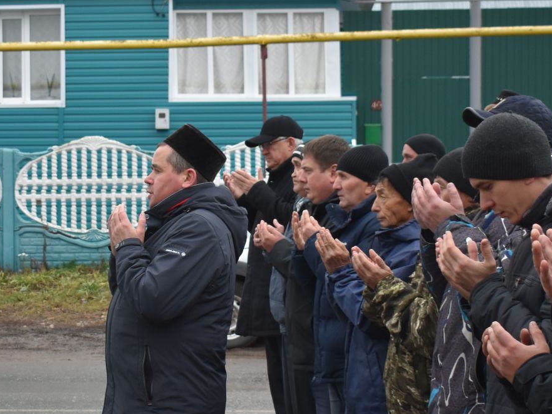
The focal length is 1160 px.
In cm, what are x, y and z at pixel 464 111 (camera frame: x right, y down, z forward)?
(81, -41, 511)

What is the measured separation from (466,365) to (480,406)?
0.15 m

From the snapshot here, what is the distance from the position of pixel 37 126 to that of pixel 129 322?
55.1 ft

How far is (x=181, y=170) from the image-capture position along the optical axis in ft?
15.3

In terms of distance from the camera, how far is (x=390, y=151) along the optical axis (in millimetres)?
20134

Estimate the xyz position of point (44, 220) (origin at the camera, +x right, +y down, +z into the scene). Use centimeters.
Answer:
(-342, 20, 1690)

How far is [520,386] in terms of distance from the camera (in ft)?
10.4

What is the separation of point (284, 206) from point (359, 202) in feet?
4.84

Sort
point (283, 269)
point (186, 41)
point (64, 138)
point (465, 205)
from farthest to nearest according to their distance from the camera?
point (64, 138), point (186, 41), point (283, 269), point (465, 205)

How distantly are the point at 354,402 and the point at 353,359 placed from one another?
0.65 ft

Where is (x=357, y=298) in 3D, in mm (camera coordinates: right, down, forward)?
(350, 396, 5045)

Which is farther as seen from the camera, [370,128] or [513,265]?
[370,128]

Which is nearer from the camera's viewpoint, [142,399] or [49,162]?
[142,399]

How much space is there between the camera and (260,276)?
23.3 feet

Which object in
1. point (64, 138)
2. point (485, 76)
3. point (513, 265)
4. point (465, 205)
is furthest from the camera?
point (485, 76)

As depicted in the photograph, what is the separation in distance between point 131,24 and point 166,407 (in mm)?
17112

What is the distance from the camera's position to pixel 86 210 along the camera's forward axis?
17.0 meters

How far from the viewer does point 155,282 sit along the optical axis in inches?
166

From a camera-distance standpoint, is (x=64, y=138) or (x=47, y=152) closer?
(x=47, y=152)

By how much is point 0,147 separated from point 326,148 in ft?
51.7

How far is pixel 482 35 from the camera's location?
46.0 feet

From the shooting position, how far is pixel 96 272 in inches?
649

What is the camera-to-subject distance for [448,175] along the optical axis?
486cm
